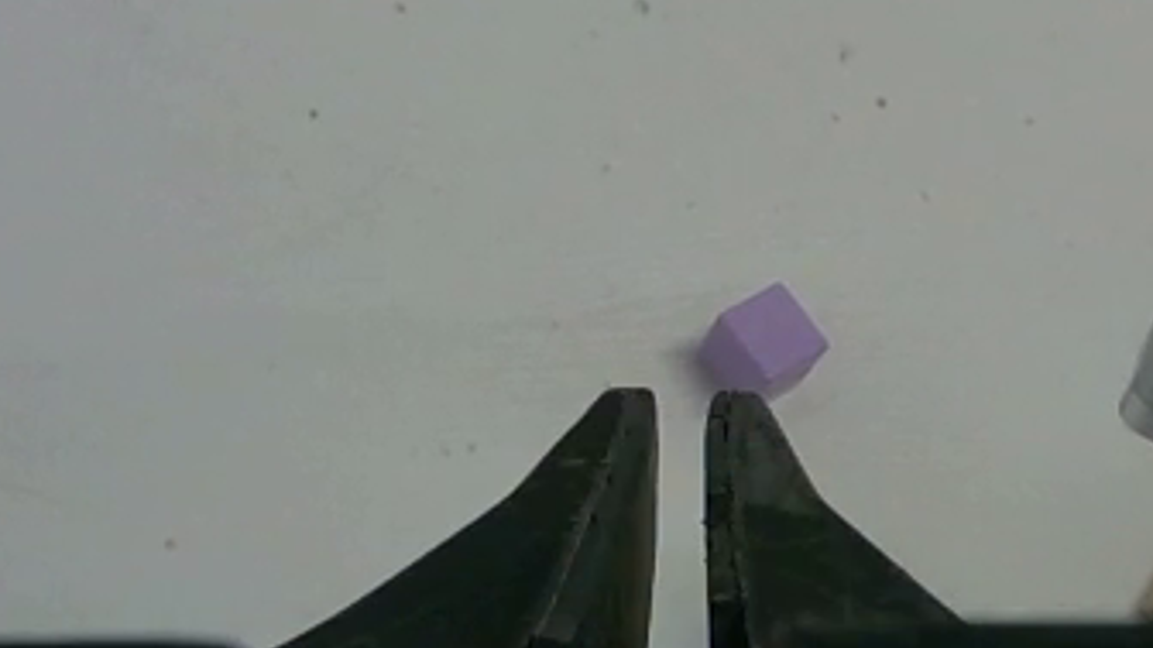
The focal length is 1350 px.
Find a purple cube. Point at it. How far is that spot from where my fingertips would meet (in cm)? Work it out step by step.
Where the fingertips would meet: at (677, 417), depth ≈ 14.9 cm
Purple cube: at (763, 334), depth ≈ 43.6 cm
Forward = object depth − fingertip depth = 43.6 − 14.9 = 28.7 cm
Right of the fingertips ≈ 1.7 cm
Down from the fingertips ≈ 0.5 cm
Total distance = √(forward² + right² + down²) = √(28.7² + 1.7² + 0.5²) = 28.8 cm
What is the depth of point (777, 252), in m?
0.492
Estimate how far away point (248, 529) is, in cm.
38.8
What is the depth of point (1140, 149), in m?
0.574
